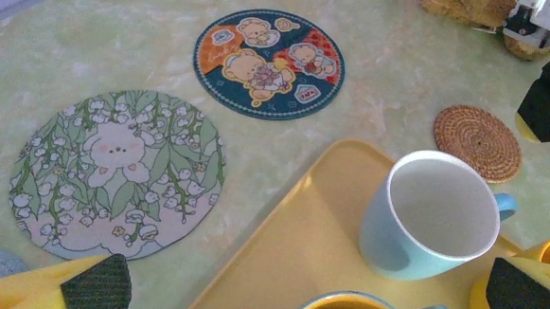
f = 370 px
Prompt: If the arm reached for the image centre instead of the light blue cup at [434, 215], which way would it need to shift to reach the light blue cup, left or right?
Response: Right

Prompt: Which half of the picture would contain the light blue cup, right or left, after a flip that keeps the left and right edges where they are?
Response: Right

